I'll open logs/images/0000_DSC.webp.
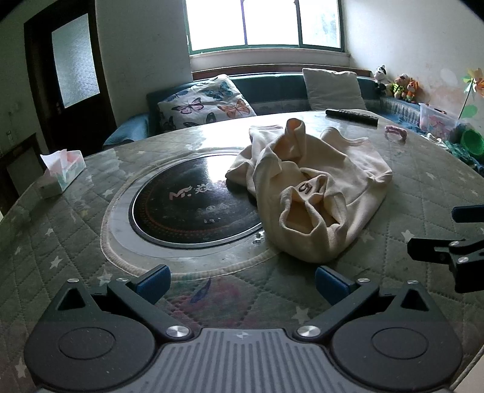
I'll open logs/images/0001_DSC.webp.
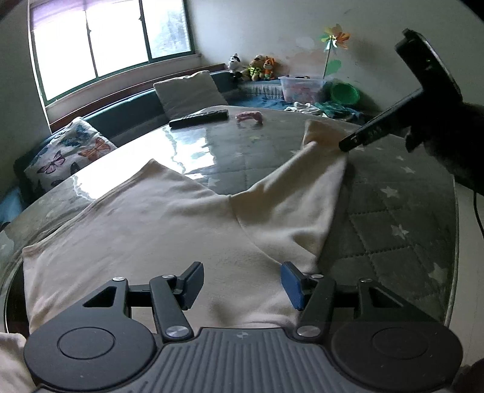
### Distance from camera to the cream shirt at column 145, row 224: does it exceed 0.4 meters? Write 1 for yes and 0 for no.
0

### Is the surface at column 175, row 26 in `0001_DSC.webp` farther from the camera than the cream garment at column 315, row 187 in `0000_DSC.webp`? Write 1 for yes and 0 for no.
1

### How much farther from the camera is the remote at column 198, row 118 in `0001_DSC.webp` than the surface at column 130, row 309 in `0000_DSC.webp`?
0.492 meters.

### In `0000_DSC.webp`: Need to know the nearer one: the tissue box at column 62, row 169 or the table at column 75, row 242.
The table.

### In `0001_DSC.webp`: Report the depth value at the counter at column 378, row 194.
0.241 meters.

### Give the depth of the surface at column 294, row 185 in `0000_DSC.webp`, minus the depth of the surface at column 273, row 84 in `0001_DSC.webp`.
-1.598 meters.

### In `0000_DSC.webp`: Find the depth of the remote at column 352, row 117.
0.567 meters.

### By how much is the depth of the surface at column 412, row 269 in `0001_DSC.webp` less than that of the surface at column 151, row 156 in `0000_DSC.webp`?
0.303 meters.

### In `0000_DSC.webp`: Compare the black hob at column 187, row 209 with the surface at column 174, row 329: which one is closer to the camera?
The surface at column 174, row 329.

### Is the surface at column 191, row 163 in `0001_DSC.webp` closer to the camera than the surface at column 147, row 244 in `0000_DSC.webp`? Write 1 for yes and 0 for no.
0

